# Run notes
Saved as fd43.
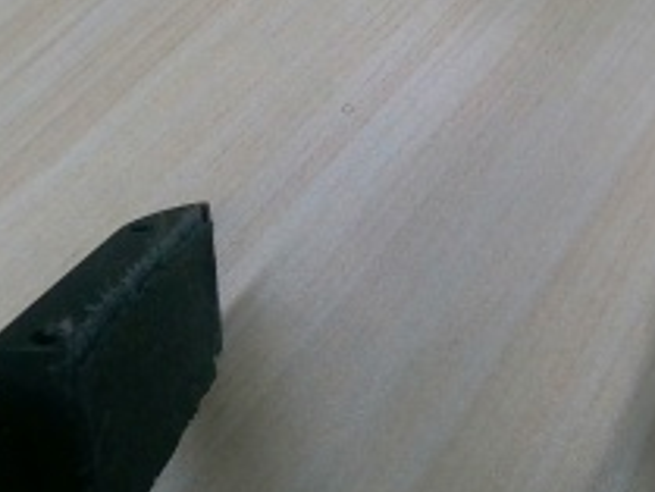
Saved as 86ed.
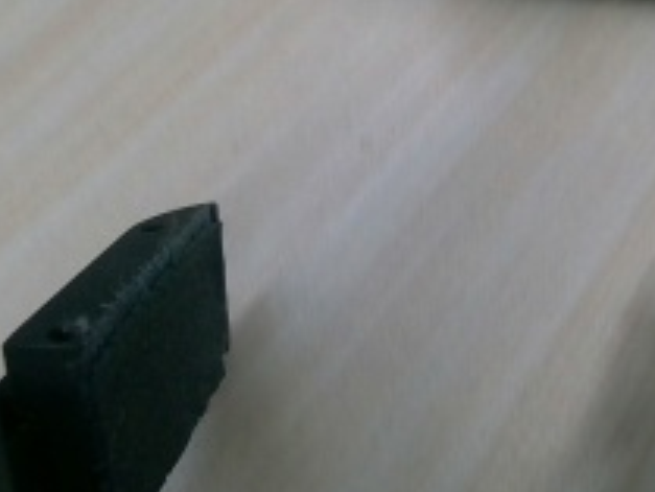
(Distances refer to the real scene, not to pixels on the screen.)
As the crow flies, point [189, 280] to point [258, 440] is 3.4 centimetres.
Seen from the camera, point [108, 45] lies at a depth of 13.8 centimetres.
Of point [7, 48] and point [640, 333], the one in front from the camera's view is point [640, 333].
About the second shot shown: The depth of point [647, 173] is 11.5 centimetres.
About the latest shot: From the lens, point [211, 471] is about 10.4 centimetres away.
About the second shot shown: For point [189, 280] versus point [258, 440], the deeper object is point [258, 440].
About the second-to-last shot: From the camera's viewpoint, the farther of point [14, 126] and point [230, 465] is point [14, 126].
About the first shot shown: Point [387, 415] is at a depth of 10.0 centimetres.
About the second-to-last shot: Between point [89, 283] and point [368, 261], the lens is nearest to point [89, 283].
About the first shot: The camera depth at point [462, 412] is 9.9 centimetres.
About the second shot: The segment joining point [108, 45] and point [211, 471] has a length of 8.4 centimetres.
